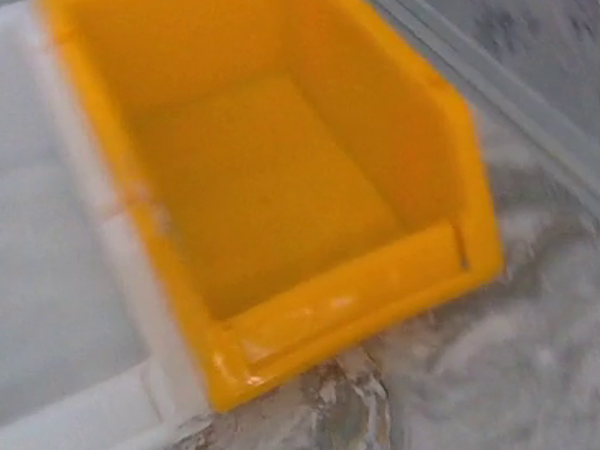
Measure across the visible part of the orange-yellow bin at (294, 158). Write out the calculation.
True size: about 11.9 cm
Edges: (126, 205), (431, 70)
Size in the image = sqrt((431 - 126)^2 + (205 - 70)^2) = 334 px
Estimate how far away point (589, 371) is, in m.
0.25
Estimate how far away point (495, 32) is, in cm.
41.8
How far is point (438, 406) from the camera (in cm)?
24.2
